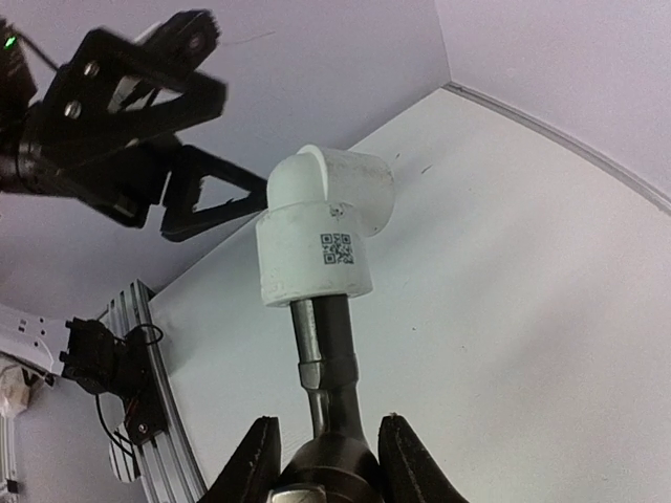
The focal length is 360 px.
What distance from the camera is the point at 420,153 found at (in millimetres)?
571

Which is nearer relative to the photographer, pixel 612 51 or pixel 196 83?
pixel 196 83

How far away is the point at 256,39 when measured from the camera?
1.514 ft

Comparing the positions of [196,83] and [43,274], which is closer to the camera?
[196,83]

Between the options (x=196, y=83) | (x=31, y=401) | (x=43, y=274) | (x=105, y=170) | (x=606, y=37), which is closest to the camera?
(x=196, y=83)

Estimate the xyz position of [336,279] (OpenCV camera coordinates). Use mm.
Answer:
(2, 8, 105)

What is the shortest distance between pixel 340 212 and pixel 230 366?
1.381ft

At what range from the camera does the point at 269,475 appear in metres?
0.07

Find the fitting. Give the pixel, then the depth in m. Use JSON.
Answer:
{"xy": [320, 236], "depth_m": 0.107}

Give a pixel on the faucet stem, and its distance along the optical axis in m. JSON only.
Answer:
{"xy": [329, 363], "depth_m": 0.101}

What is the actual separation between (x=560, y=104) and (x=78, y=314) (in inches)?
37.31

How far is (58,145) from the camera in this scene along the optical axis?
114 millimetres

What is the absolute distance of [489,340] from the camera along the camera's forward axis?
1.202 ft

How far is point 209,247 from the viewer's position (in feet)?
2.12

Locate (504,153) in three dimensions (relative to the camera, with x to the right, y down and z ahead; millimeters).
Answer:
(277, -155, 506)

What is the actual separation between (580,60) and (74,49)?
2.297 ft

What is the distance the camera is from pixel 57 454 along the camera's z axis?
18.71 inches

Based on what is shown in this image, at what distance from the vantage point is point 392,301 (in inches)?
17.34

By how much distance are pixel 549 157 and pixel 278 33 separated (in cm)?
45.3
